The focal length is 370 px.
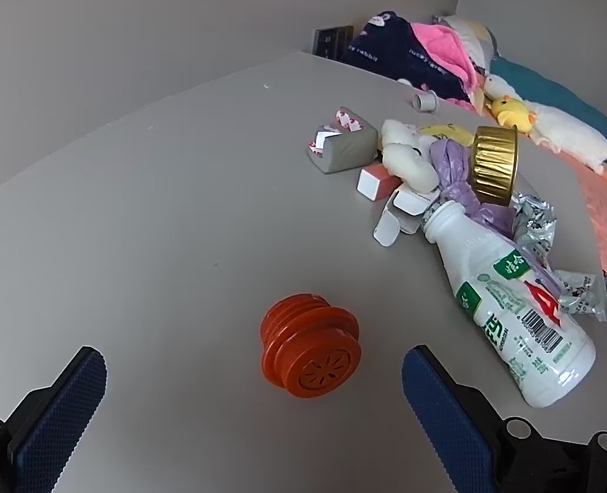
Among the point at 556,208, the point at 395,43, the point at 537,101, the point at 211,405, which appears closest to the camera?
the point at 211,405

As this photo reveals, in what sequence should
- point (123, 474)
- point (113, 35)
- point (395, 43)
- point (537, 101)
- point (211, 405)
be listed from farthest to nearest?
point (537, 101)
point (395, 43)
point (113, 35)
point (211, 405)
point (123, 474)

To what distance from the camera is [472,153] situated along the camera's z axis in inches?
10.86

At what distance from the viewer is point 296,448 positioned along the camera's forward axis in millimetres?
139

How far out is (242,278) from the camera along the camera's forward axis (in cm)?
20.1

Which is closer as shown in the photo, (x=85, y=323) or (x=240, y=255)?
(x=85, y=323)

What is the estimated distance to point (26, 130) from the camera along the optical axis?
22.5 cm

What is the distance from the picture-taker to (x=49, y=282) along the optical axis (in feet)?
0.564

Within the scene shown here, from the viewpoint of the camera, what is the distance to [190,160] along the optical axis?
0.913 feet

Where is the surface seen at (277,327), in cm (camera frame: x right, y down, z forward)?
(-1.0, 3.3, 14.7)

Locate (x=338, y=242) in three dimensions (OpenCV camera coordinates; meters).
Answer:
(0.022, -0.003, 0.236)

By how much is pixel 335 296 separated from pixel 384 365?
1.91 inches

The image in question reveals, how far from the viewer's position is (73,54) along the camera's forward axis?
23.1 centimetres

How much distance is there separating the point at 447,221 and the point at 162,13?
324 mm

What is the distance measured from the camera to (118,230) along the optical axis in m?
0.211

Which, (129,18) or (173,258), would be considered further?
(129,18)

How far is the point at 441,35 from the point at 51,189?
73.2cm

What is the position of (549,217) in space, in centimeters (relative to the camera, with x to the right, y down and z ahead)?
(16.1, -2.0, 19.9)

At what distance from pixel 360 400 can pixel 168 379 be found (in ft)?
0.296

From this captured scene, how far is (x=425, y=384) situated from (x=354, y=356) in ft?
0.174

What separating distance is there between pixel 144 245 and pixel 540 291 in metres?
0.244

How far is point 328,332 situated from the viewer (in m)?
0.140
